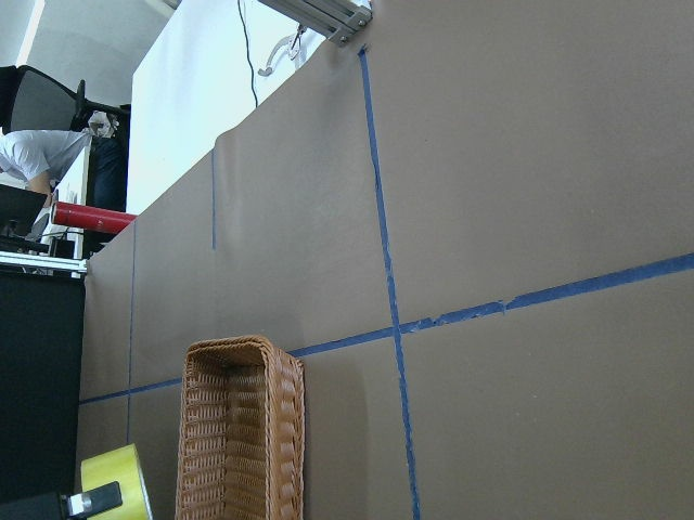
If I'm looking through this camera, how far away is the spot at column 7, row 399, in centimetres? -> 127.8 cm
Which of the spot at column 139, row 189 and the spot at column 150, row 330 is at the greater distance from the camera? -> the spot at column 139, row 189
How far apart, point to point, are the spot at column 150, row 330 and the spot at column 306, row 423, in centimetres? -> 55.6 cm
